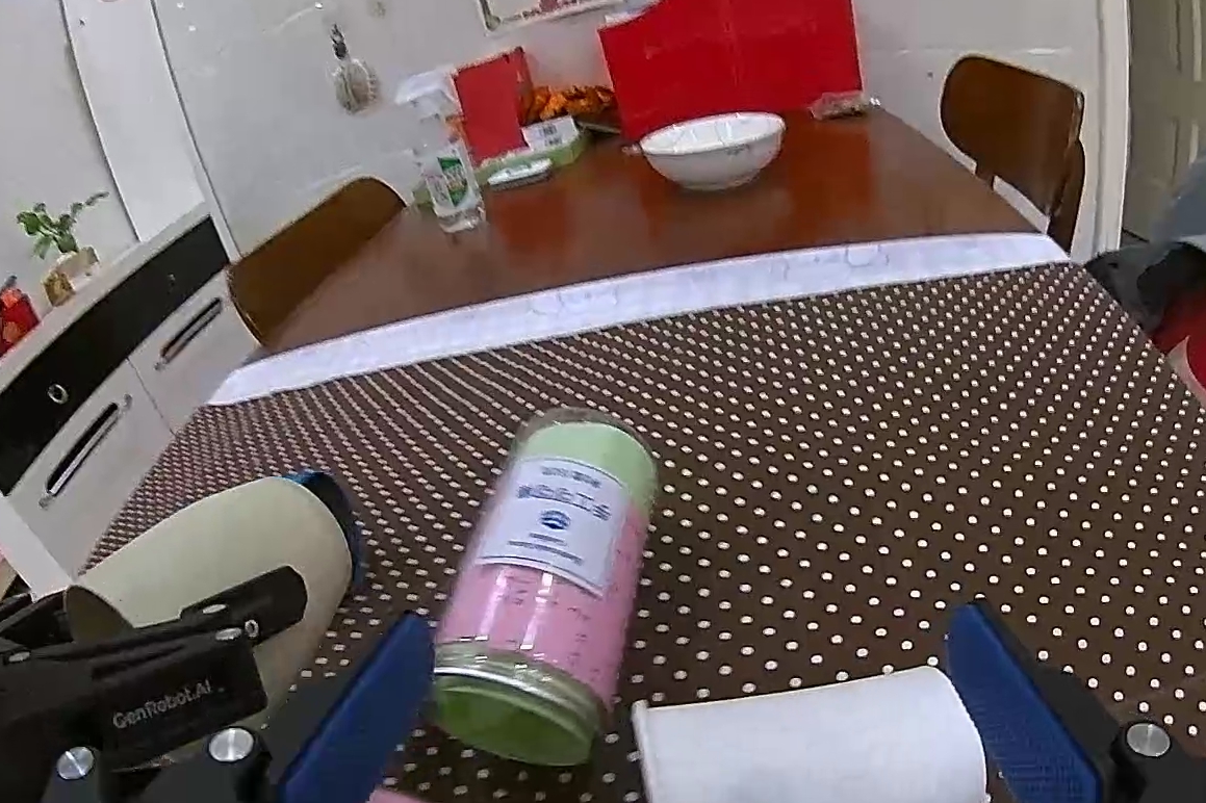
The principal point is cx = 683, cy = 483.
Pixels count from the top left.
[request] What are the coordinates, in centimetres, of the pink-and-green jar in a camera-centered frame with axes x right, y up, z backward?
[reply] (-4.5, -5.2, -20.3)
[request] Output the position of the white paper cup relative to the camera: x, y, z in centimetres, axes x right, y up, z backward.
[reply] (3.0, -9.0, -13.7)
